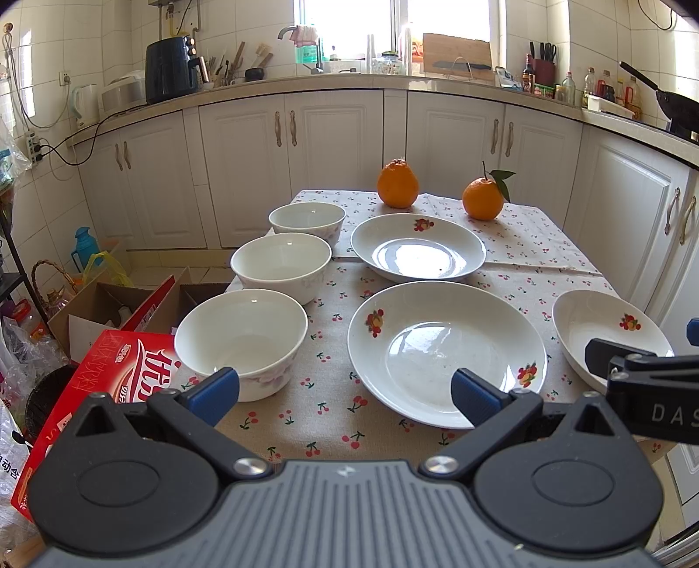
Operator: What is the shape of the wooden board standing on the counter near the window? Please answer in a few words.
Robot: Roughly rectangular
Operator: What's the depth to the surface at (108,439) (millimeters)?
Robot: ~58 millimeters
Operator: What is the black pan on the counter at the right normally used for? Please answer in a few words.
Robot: Frying or cooking food
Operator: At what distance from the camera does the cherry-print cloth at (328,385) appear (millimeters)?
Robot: ~271 millimeters
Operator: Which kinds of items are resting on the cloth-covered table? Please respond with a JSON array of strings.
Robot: ["bowls", "plates", "oranges"]
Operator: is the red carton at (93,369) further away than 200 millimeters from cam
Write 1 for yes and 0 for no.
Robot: 1
